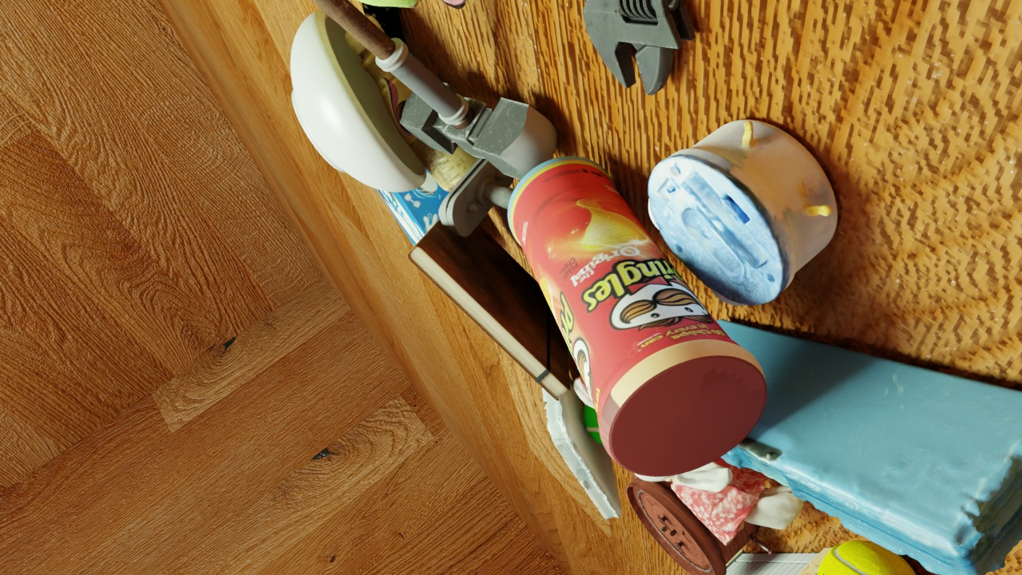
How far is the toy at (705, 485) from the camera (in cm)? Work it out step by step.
Edges: (574, 387), (802, 505)
Physical span across the view ≈ 20.8 cm
Span in pixels = sqrt((802 - 574)^2 + (505 - 387)^2) = 257 px
Focal length ≈ 730 px
Distance from the camera = focal length * physical span / span in pixels = 730 * 20.8 / 257 = 59.1 cm
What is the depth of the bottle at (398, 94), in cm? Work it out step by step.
Edges: (345, 35), (473, 166)
Physical span across the view ≈ 16.5 cm
Span in pixels = sqrt((473 - 345)^2 + (166 - 35)^2) = 183 px
Distance from the camera = focal length * physical span / span in pixels = 730 * 16.5 / 183 = 65.8 cm
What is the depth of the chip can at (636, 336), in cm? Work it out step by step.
Edges: (512, 191), (724, 454)
Physical span across the view ≈ 20.4 cm
Span in pixels = sqrt((724 - 512)^2 + (454 - 191)^2) = 338 px
Distance from the camera = focal length * physical span / span in pixels = 730 * 20.4 / 338 = 44.1 cm
